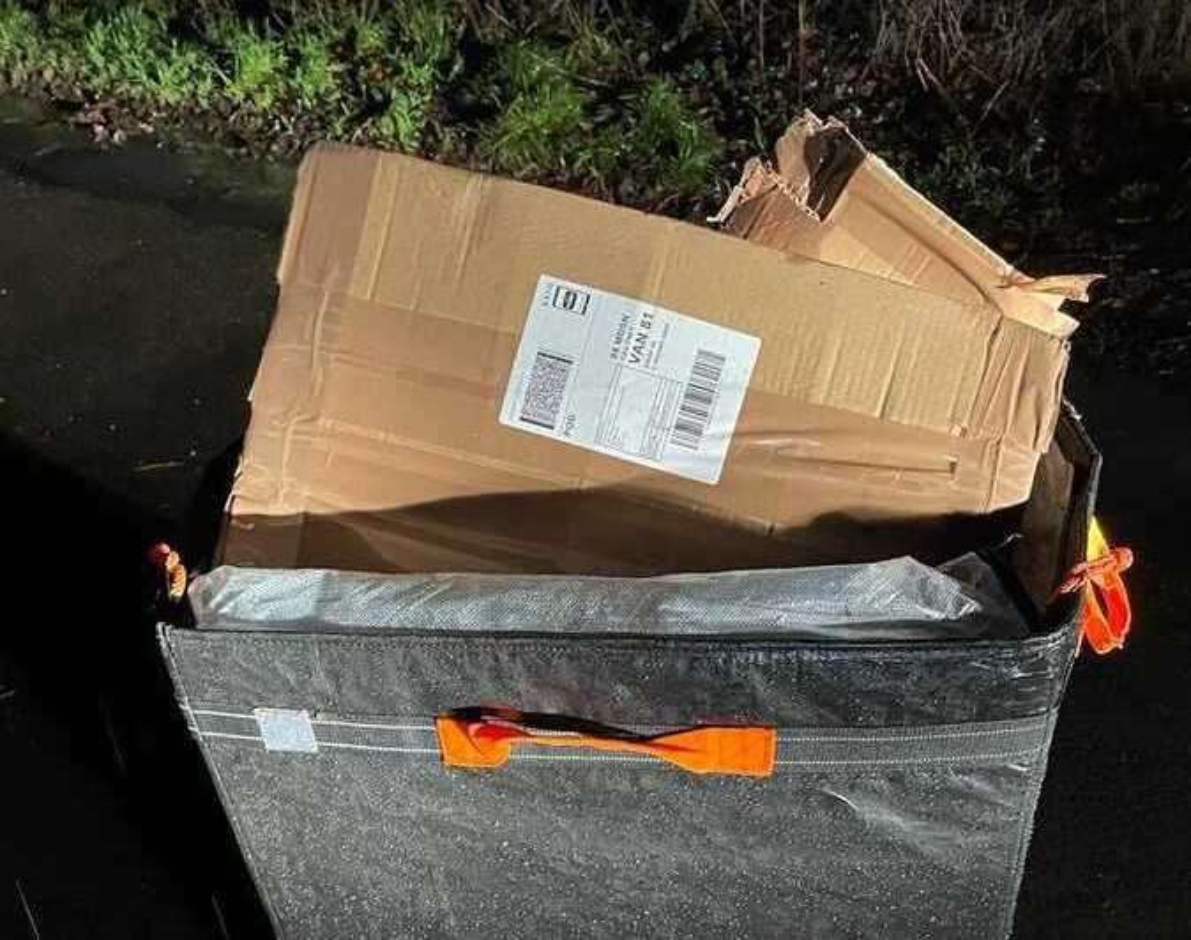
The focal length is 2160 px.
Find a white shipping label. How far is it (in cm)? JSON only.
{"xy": [629, 379], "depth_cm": 140.8}
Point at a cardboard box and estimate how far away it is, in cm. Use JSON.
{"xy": [725, 387], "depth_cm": 140.7}
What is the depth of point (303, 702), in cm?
132.8
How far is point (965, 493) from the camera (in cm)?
140.3
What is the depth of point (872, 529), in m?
1.42
